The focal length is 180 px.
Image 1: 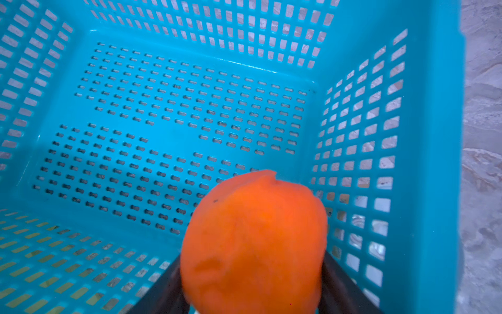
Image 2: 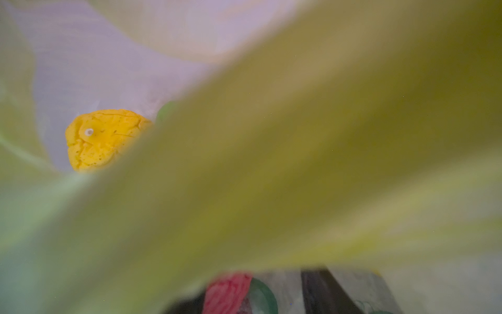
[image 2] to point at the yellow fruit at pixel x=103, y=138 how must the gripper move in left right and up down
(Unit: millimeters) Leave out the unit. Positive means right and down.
-140, -23

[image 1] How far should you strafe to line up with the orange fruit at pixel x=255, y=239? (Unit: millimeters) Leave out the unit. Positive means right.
2

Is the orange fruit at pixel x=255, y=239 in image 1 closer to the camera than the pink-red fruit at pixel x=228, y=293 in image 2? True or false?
True.

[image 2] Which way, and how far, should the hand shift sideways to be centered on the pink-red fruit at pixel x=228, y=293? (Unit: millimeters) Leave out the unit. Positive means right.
-14

